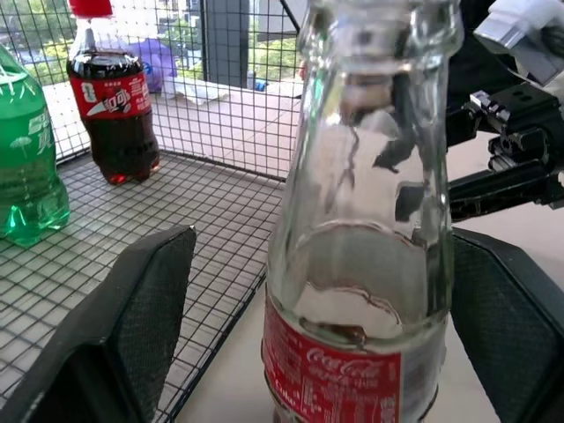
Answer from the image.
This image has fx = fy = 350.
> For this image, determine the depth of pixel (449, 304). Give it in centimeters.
8.1
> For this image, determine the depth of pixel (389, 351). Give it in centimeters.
7.7
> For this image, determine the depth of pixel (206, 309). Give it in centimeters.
21.6
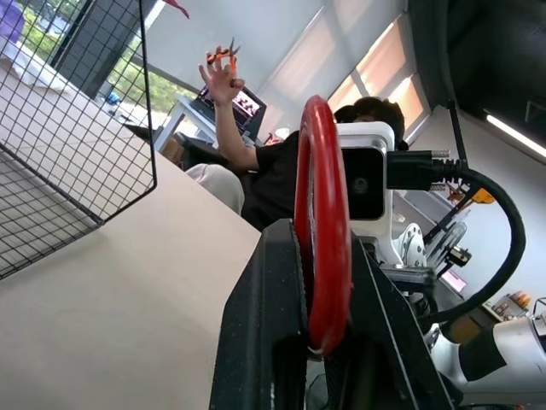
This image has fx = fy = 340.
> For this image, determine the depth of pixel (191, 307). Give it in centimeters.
32.3
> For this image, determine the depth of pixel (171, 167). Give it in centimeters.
61.9
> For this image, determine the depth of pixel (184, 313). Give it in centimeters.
31.2
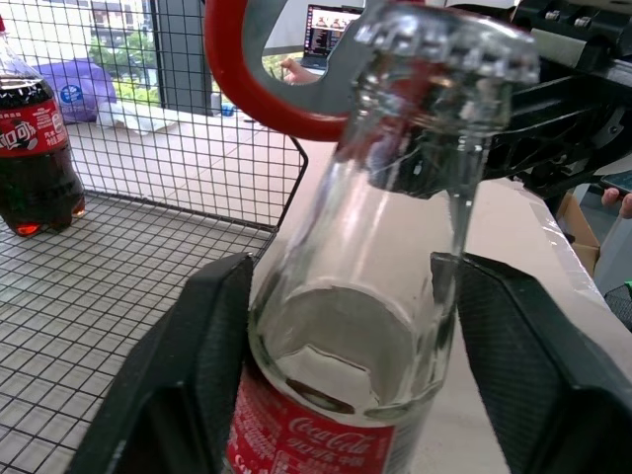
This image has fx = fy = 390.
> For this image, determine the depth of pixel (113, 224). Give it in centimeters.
33.2
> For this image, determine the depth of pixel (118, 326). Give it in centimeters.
23.4
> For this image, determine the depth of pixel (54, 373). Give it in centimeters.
20.2
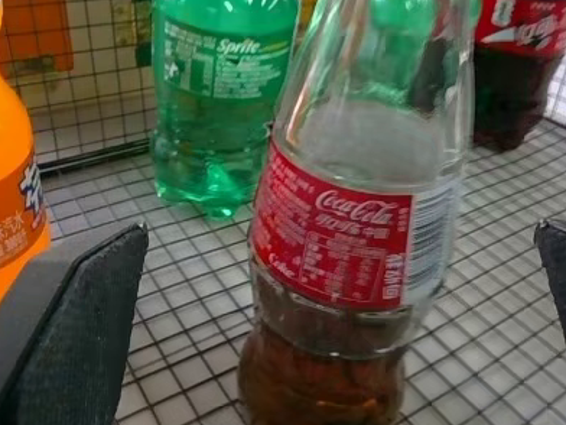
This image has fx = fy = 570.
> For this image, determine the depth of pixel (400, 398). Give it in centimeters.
18.9
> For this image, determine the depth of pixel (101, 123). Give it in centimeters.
33.2
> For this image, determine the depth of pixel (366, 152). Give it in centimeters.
12.5
